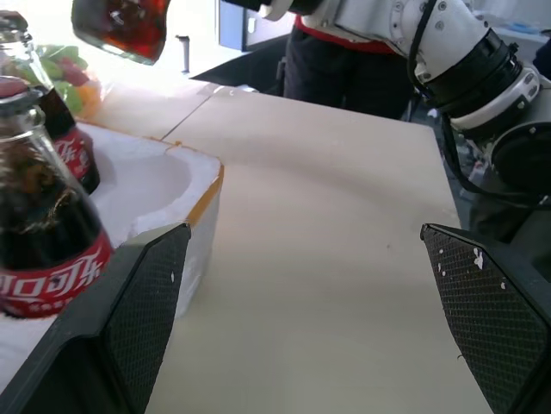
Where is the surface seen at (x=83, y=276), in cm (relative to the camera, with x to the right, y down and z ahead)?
(-9.4, 3.3, 16.4)

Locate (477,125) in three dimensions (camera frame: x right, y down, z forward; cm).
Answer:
(15.9, -6.6, 26.5)

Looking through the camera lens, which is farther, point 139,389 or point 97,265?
point 97,265

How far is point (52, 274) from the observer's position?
0.505 feet

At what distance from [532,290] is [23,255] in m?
0.180

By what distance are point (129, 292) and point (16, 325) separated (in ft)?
0.393

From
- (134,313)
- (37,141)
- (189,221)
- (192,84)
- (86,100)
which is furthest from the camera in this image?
(192,84)

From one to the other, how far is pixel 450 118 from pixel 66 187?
28.0 centimetres

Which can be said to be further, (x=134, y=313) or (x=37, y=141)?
(x=37, y=141)

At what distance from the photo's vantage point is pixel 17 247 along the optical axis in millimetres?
145

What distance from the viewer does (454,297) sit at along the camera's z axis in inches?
3.36

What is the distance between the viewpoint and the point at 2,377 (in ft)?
0.418

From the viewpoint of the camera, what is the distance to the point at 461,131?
279 millimetres

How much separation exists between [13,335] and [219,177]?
144 mm

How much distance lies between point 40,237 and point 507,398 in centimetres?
17.0

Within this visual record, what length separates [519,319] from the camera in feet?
0.204

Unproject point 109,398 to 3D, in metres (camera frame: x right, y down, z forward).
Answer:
(-0.030, 0.034, 0.061)

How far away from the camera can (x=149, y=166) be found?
253 mm

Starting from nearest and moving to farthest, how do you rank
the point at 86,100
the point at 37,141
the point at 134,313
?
the point at 134,313
the point at 37,141
the point at 86,100

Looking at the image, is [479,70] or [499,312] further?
[479,70]

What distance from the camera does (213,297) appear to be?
272mm

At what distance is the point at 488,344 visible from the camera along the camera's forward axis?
2.81 inches

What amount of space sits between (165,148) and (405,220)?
269mm
